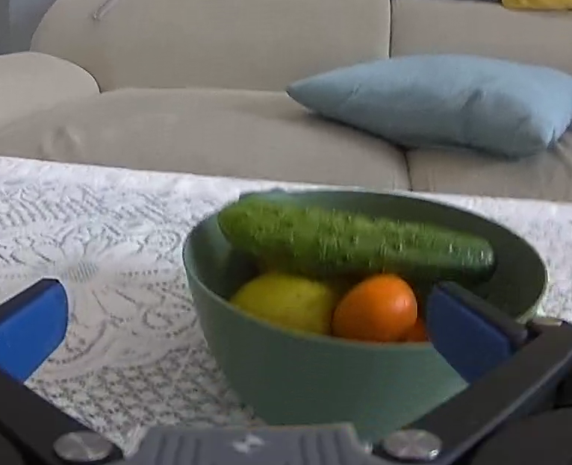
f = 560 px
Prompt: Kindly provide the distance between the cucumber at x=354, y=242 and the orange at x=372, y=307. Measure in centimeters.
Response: around 3.9 cm

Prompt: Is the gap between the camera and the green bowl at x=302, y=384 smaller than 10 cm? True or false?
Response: false

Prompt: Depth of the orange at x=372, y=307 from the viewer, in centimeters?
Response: around 27.5 cm

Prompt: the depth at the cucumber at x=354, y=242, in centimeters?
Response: around 29.6 cm

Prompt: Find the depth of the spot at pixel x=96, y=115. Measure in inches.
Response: around 36.5 in

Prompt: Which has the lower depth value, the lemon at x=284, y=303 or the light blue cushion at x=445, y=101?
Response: the lemon

